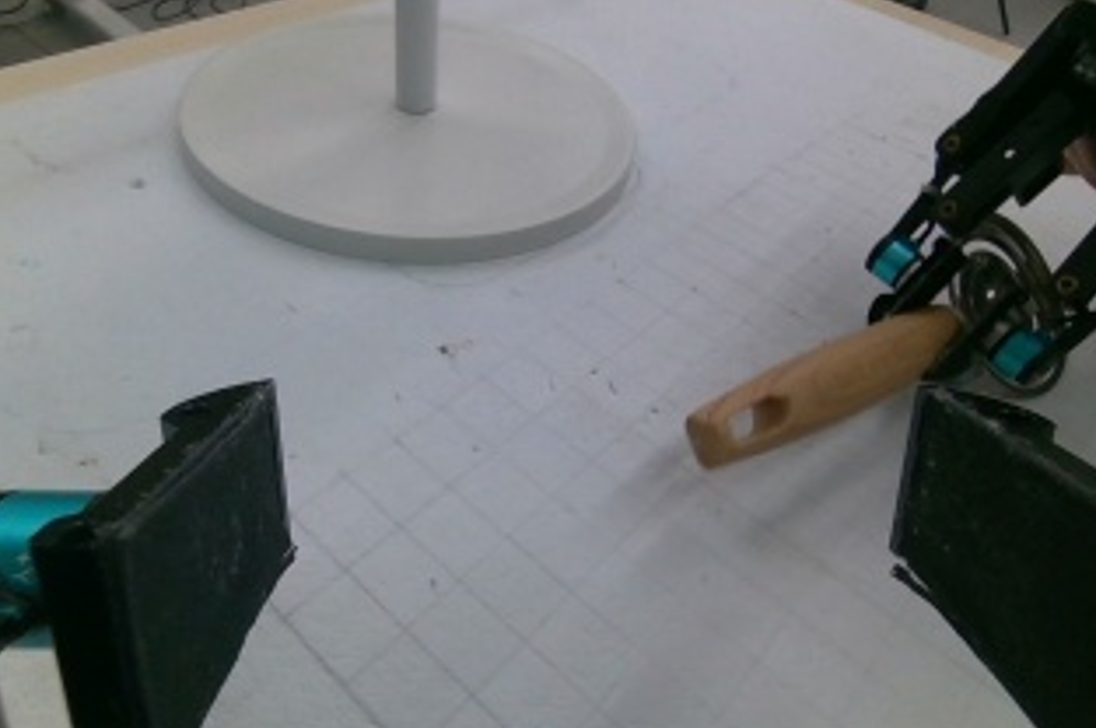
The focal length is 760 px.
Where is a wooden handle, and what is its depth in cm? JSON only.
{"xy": [845, 376], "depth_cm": 23.7}
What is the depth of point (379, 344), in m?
0.26
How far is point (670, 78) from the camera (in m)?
0.43
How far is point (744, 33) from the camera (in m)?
0.50
